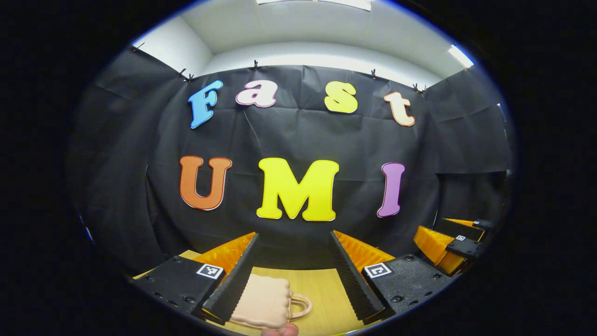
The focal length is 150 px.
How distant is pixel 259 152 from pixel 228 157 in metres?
0.15

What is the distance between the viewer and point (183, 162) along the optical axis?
23.38 inches

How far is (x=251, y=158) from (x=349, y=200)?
1.535ft

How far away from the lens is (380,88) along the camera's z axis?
2.161 feet

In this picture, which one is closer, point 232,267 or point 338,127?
point 232,267

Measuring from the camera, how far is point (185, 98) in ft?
2.09

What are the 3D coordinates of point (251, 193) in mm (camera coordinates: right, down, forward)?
(-198, 117, 595)

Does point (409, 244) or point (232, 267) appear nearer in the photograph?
point (232, 267)

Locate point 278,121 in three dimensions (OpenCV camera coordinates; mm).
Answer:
(-89, -244, 628)

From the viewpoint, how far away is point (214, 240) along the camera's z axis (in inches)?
21.96

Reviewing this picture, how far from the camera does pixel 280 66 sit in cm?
66.6

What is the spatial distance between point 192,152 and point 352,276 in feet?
2.63

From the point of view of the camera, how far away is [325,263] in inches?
22.33

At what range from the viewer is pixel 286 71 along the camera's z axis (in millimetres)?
663

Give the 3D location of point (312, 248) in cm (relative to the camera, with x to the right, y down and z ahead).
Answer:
(6.3, 39.4, 56.8)

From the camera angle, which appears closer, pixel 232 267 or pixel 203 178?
pixel 232 267

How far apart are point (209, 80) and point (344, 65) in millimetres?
882

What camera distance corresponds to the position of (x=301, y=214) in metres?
0.59

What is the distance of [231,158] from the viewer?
2.010ft

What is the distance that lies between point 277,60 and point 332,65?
1.143ft

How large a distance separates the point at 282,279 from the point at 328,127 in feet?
2.68
